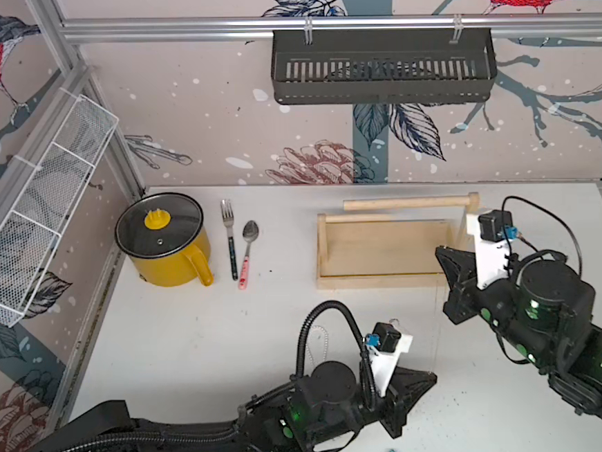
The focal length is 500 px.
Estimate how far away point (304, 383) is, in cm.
60.1
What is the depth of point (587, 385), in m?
0.51
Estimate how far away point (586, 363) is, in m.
0.52
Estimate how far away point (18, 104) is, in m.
0.87
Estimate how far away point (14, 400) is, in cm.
84.5
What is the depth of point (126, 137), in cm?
116.3
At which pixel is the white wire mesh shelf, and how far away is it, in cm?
(1, 288), 73.3 cm
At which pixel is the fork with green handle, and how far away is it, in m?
(226, 205), 1.178 m
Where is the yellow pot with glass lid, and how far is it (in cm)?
(167, 238), 97.6 cm
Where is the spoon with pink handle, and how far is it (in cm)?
(251, 230), 113.0 cm
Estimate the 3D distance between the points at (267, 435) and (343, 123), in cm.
72.6
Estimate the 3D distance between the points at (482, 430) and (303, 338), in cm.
44.7
